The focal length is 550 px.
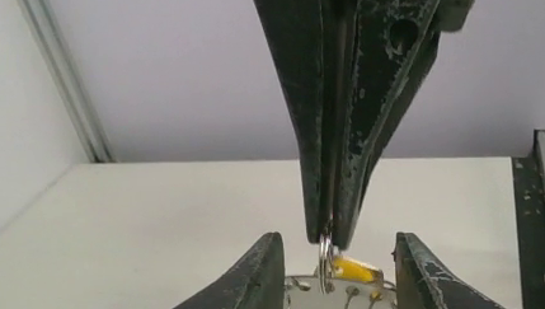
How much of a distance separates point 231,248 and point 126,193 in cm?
24.5

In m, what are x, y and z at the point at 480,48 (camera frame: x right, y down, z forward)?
(0.281, -0.143, 0.716)

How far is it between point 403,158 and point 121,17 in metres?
0.475

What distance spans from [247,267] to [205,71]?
30.49 inches

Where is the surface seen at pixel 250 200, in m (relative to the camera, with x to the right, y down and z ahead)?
(-0.027, 0.063, 0.757)

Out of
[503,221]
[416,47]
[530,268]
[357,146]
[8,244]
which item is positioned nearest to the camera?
[416,47]

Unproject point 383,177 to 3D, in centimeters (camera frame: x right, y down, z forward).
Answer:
(15.1, 3.1, 73.4)

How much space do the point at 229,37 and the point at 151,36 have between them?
0.406ft

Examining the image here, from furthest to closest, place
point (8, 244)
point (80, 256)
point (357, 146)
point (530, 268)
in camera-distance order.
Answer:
point (8, 244) → point (80, 256) → point (530, 268) → point (357, 146)

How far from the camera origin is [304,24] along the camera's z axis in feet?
0.449

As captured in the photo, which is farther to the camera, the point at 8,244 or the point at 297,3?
the point at 8,244

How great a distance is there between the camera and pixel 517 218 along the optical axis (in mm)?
607

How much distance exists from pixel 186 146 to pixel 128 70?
0.151 meters

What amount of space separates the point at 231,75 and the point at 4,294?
0.420 m

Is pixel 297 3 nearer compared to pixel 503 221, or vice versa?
pixel 297 3

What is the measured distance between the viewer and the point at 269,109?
86.8 centimetres

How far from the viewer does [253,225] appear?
2.311 ft

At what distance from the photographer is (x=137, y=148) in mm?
987

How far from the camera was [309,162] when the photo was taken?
16.2 centimetres

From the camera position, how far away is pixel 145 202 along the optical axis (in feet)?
2.650

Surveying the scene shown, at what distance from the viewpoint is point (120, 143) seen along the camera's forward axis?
993 mm

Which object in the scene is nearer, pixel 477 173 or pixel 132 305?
pixel 132 305

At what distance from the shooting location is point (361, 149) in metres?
0.153
